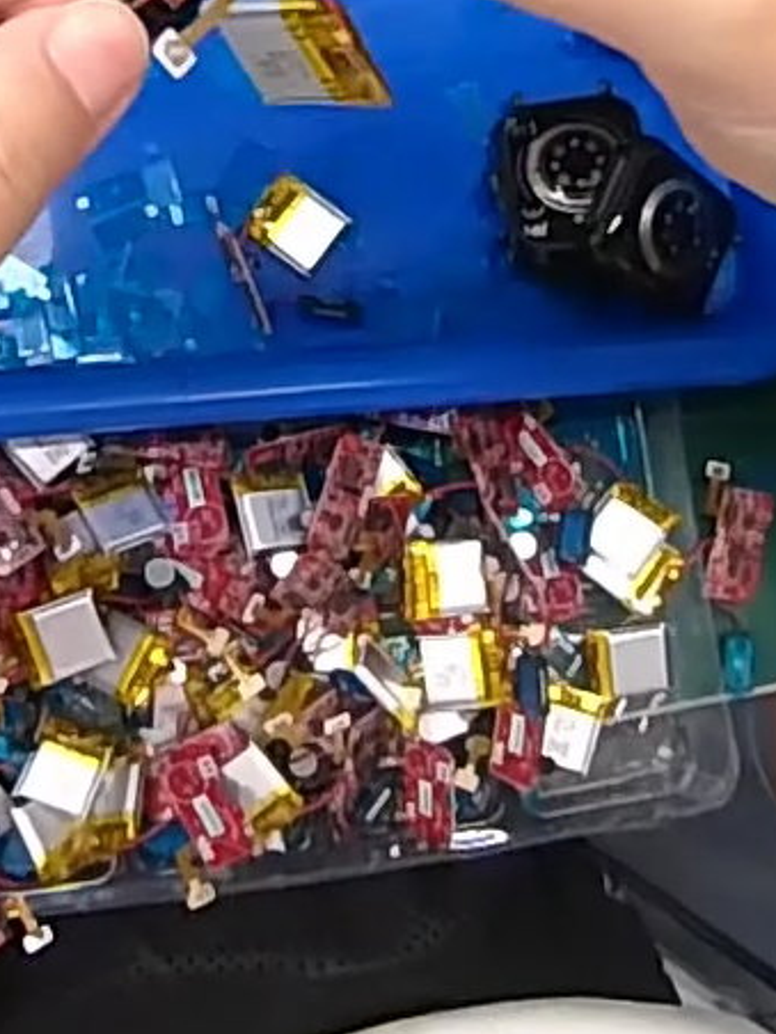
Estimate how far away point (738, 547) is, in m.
0.34
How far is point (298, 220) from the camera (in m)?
0.33
